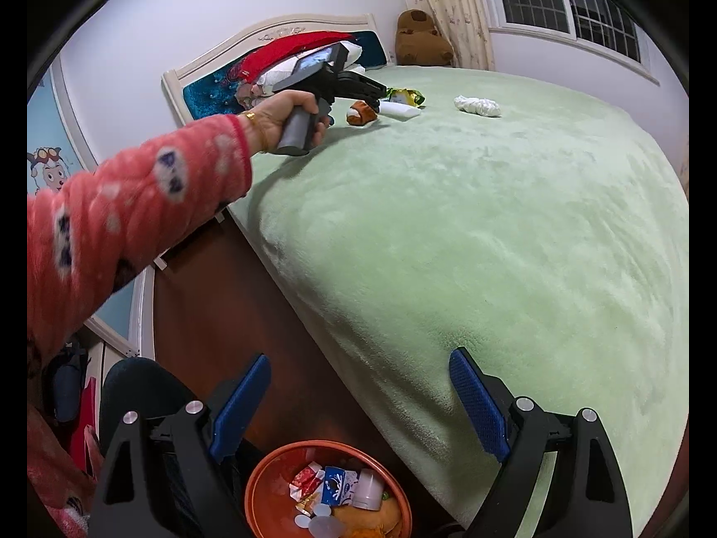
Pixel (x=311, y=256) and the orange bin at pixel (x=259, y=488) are sixteen inches apart.
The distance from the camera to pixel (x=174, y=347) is thirty-four inches.
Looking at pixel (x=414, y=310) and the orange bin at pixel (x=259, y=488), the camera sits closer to pixel (x=414, y=310).
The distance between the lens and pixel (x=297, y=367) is twenty-seven inches.
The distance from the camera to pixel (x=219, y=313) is thirty-six inches.
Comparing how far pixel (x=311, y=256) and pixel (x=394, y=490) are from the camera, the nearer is pixel (x=311, y=256).
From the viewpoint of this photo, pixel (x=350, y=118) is fifteen inches away.
